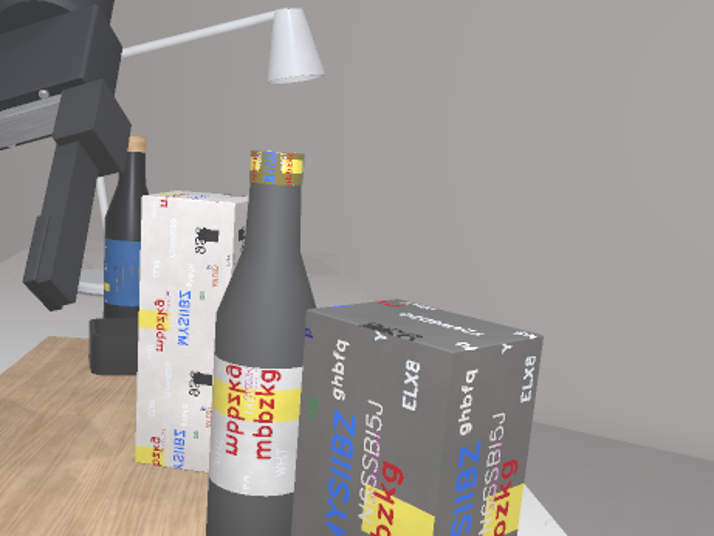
> Camera distance of the bottle at (259, 371)? I need it in meters. Number only.
0.450
> Determine whether the box at (411, 476) is positioned at a distance of less than 0.6 m from the camera.
yep
> please estimate depth for the point at (96, 355)
I need it in meters. Number only.
0.791
> Based on this photo, what's the distance between the box at (411, 476) and the bottle at (259, 371)? I need it in meters. Number only.
0.118
> How much farther away does the point at (129, 219) sit than the point at (229, 330)? I need it in meters. Number only.
0.466
